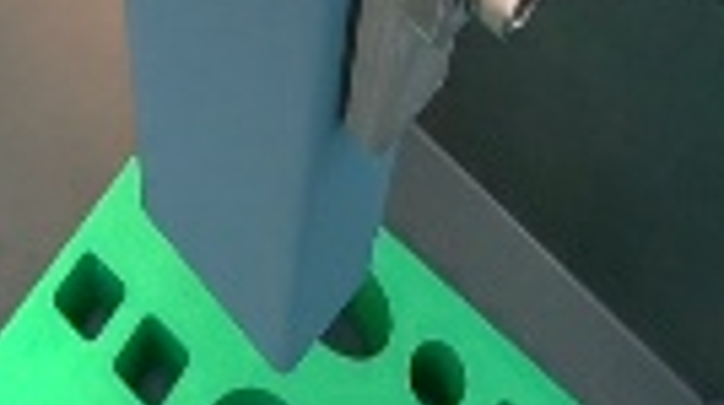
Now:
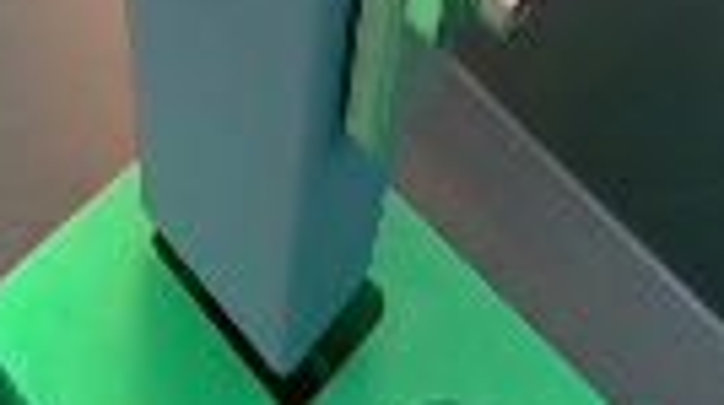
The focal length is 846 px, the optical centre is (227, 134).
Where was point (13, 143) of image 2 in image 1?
[57, 120]
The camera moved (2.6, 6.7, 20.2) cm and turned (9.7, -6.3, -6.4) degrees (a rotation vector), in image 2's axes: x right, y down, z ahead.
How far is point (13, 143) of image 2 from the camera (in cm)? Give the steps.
In image 1: (57, 120)
Lens distortion: small
Without the rotation = (57, 120) rotated by (-9.7, 6.3, 6.4) degrees = (145, 249)
Parallax in x = 145 - 13 = 132 px
Pixels from centre = 145 - 227 = -82 px
Depth = (focal length × move right - pixels from centre × move ahead) / parallax = (846 × 2.6 - (-82) × 20.2) / 132 = (2199.6 - (-1656.4)) / 132 = 3856 / 132 = 29.2 cm
